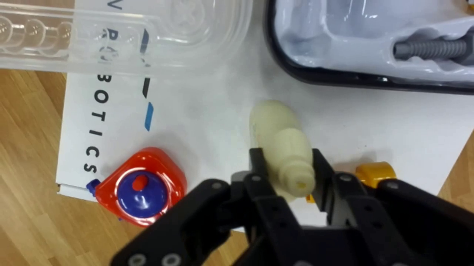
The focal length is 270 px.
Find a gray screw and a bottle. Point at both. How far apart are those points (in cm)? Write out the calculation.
Gray screw: pixel (436, 48), depth ≈ 15.5 cm
Bottle: pixel (279, 140), depth ≈ 15.3 cm
Gap across the image ≈ 10.4 cm
Depth gap = 15.5 - 15.3 = 0.2 cm
Distance = √(gap across the image² + depth gap²) = √(10.4² + 0.2²) = 10.4 cm
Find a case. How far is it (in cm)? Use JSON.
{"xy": [355, 55], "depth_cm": 15.3}
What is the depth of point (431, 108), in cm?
21.9
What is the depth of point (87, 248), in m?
0.364
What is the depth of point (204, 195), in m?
0.112
